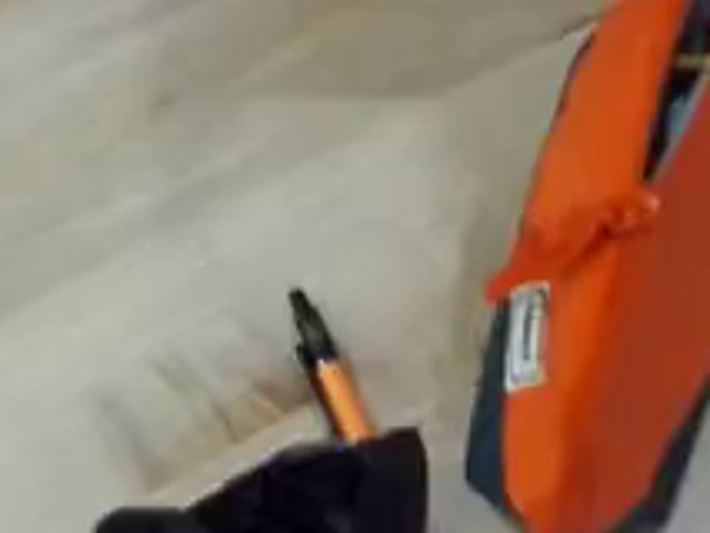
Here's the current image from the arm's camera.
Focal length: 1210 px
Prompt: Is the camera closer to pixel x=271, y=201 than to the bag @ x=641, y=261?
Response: no

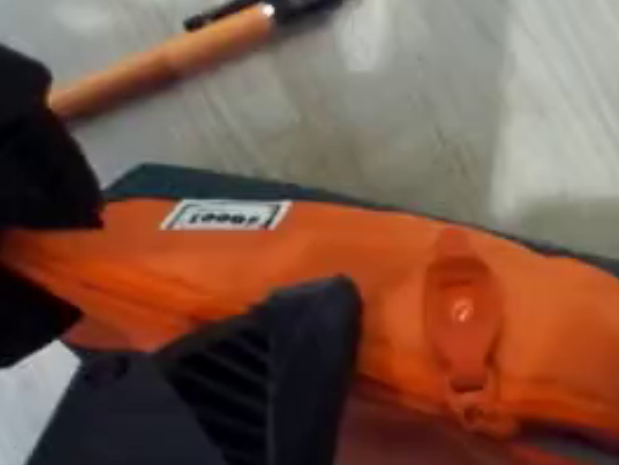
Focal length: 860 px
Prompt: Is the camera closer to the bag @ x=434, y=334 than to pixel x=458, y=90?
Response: yes

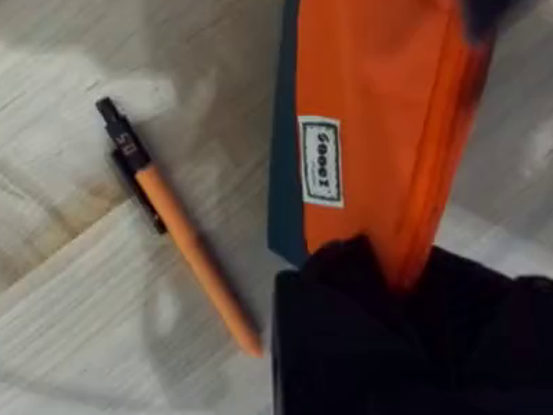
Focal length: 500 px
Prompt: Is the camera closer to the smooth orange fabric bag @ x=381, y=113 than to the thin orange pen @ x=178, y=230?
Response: yes

